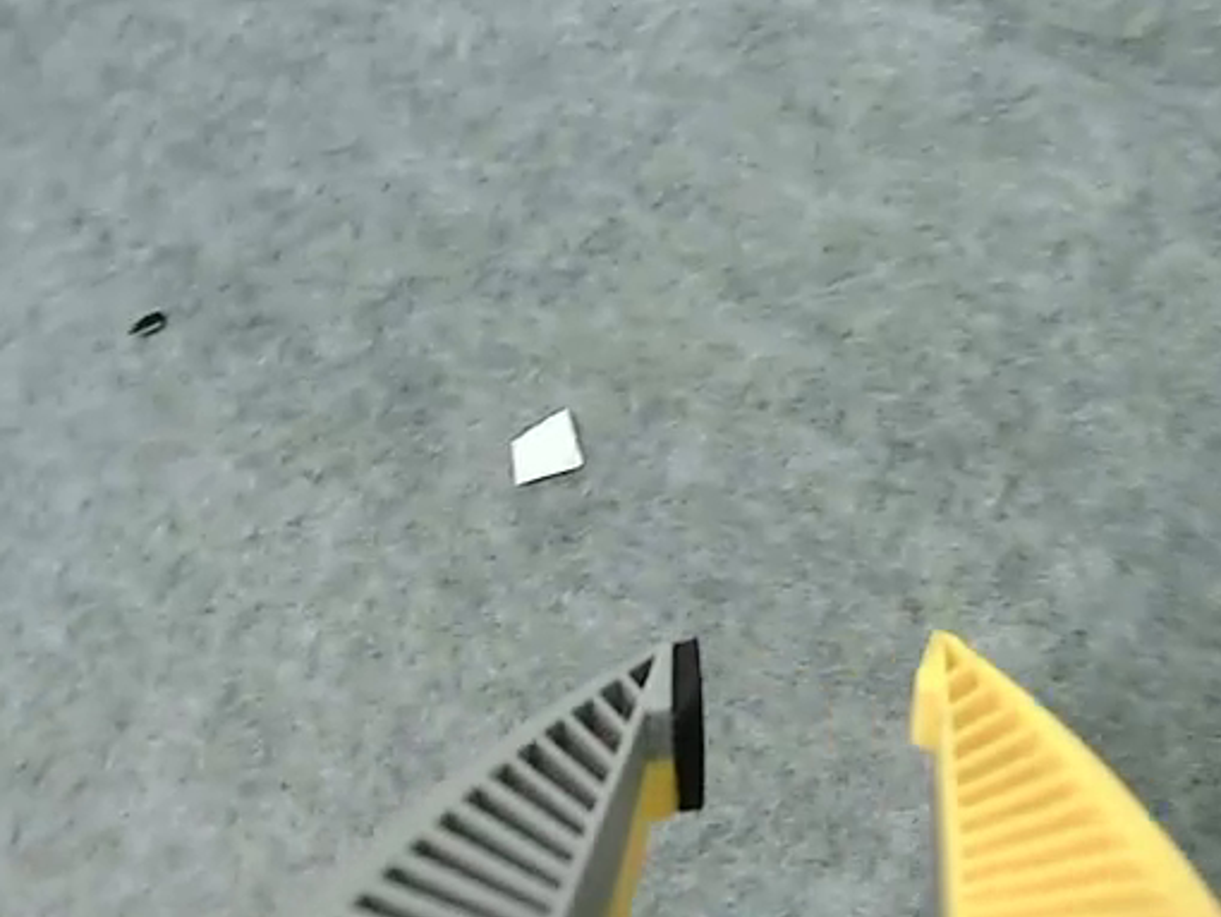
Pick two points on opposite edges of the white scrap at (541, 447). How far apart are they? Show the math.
Actual size ≈ 1.4 cm
Edge pixels: (511, 456), (577, 437)
Size in the image = sqrt((577 - 511)^2 + (456 - 437)^2) = 69 px
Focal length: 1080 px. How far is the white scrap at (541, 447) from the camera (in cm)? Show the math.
Distance = focal length * actual size / size in the image = 1080 * 1.4 / 69 = 21.9 cm
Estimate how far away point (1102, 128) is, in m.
0.214
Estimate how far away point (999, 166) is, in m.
0.216
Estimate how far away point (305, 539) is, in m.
0.228
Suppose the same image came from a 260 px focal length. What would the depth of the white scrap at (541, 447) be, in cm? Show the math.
Distance = focal length * actual size / size in the image = 260 * 1.4 / 69 = 5.3 cm
